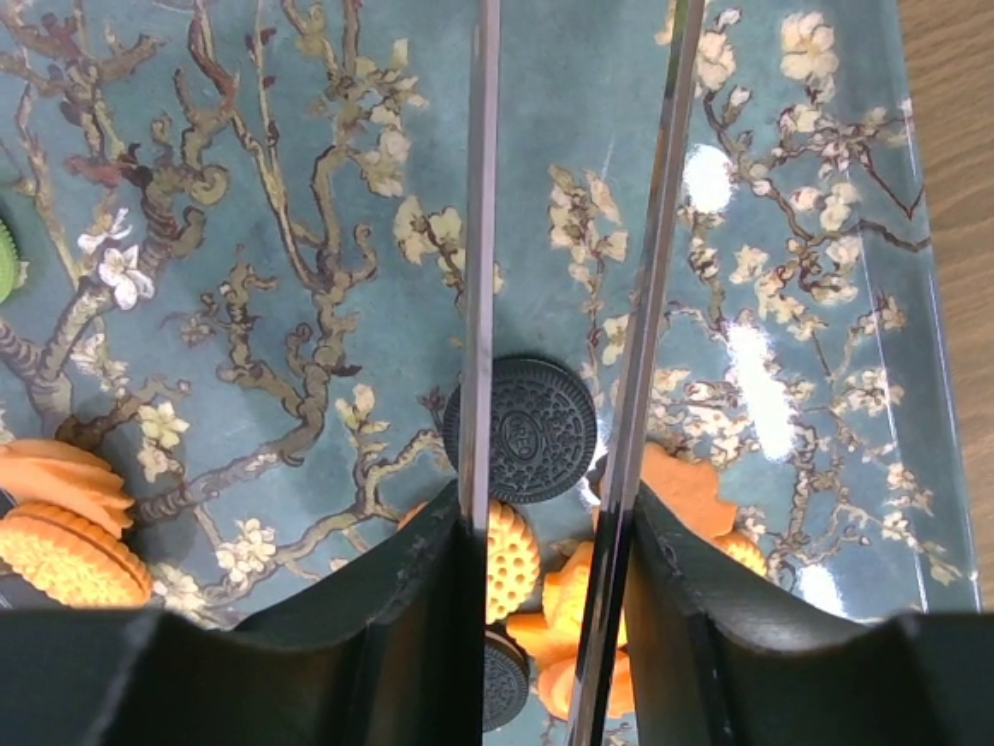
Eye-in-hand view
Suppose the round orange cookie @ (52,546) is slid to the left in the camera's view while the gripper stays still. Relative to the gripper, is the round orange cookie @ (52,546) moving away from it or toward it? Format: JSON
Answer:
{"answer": "away from it"}
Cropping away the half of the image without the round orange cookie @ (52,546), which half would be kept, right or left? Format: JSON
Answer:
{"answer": "left"}
